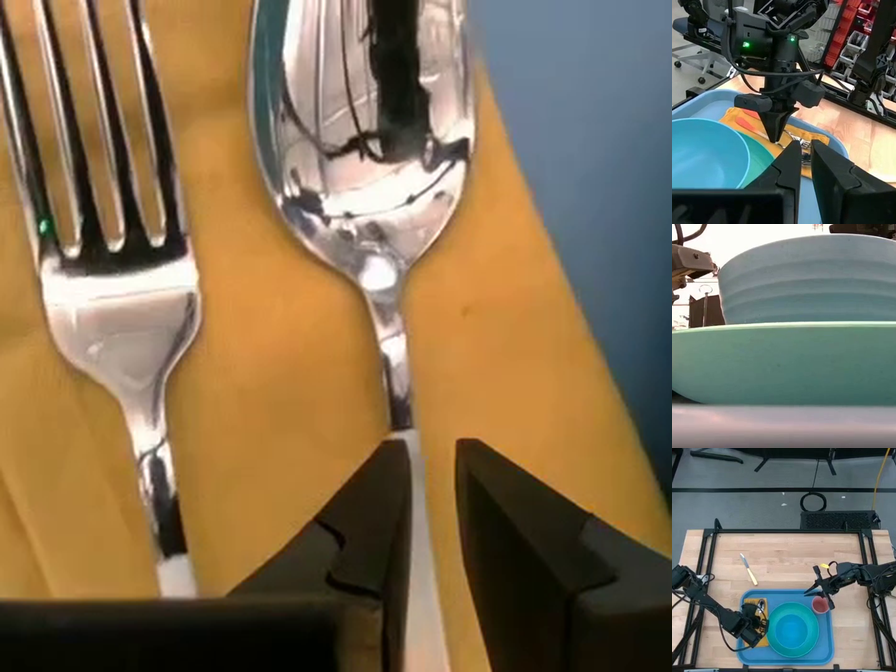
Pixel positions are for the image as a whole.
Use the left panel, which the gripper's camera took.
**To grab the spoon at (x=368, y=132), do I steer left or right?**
Left, judging by the image.

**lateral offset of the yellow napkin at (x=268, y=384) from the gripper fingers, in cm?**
My estimate is 2.8 cm to the left.

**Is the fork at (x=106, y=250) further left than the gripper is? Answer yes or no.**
yes

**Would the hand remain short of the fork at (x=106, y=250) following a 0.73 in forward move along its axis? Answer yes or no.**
no

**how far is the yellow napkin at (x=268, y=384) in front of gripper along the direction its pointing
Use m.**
About 0.008 m, forward only.

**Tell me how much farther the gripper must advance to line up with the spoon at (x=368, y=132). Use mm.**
23 mm in the pointing direction.

